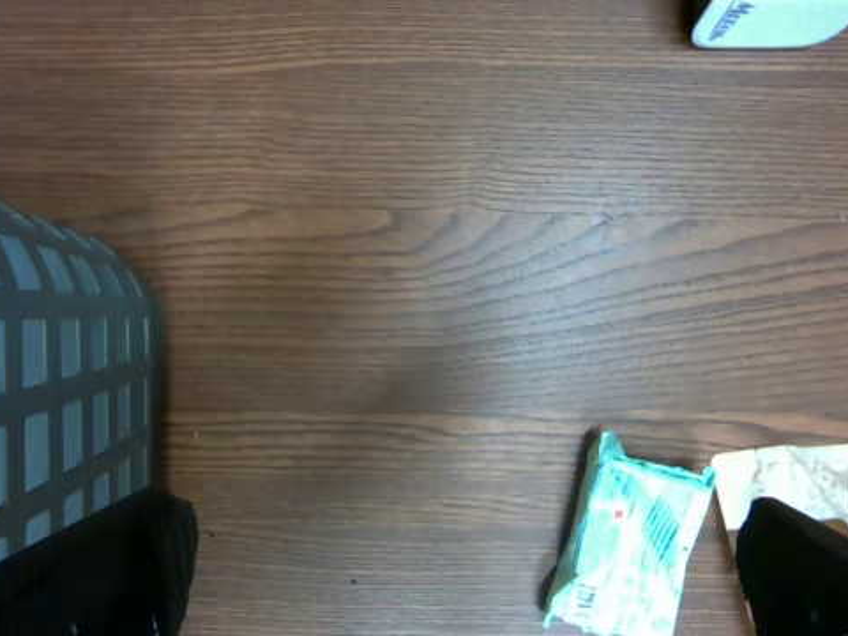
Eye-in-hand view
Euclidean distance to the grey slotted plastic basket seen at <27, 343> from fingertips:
18 cm
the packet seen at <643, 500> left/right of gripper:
right
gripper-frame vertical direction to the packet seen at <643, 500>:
down
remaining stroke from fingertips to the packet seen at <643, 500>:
18 cm
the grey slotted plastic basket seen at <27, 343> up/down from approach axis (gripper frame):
down 2 cm
